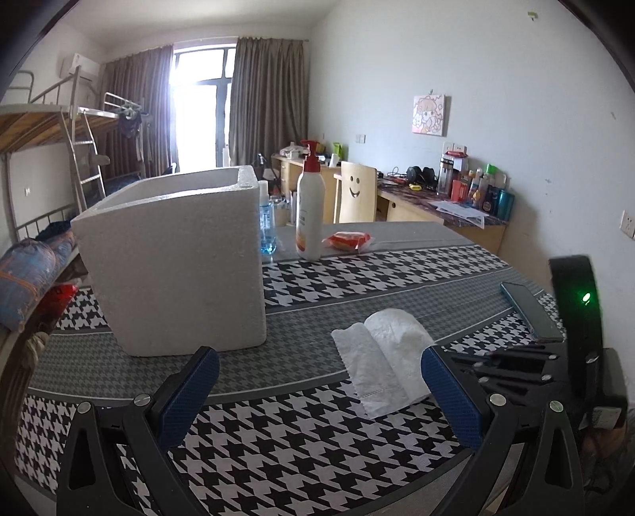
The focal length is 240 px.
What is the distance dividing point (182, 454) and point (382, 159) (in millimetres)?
2164

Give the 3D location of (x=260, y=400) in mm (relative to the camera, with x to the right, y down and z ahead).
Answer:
(-51, 108, 189)

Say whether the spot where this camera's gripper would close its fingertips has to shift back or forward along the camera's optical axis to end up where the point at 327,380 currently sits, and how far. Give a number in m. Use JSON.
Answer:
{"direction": "forward", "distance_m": 0.084}

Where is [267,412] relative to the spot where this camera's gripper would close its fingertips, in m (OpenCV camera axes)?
(-0.043, 0.080, 0.049)

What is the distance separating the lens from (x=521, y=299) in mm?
319

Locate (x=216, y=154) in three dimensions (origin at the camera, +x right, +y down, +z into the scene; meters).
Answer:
(-1.566, -1.855, 3.170)

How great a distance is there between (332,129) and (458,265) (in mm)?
2768

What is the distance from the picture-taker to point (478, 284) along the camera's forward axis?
15.00 inches

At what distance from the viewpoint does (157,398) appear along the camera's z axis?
0.207 ft

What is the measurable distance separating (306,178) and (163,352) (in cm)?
30.8

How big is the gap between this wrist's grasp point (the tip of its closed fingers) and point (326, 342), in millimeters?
131

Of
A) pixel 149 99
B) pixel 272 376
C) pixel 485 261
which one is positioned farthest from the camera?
pixel 149 99

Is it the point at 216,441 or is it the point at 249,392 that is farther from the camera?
the point at 249,392

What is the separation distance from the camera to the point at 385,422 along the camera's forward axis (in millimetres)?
176

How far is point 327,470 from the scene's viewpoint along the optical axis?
13.9cm

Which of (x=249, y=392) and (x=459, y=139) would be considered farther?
(x=459, y=139)

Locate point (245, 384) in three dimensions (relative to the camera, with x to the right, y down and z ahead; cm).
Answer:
(-6.8, 9.9, 20.3)

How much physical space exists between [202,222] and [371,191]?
1.070 metres

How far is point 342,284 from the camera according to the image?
0.359m

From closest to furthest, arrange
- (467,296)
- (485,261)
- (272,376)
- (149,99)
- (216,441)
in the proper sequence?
(216,441), (272,376), (467,296), (485,261), (149,99)

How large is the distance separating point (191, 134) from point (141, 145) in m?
0.856

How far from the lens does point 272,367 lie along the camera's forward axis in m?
0.222

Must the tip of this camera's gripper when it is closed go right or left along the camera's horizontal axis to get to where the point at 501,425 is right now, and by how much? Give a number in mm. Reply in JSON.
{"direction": "right", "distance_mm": 55}

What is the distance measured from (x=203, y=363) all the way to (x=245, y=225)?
0.367ft

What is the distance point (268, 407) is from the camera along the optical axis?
0.184m

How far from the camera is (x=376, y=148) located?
189.4cm

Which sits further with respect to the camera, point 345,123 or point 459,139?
point 345,123
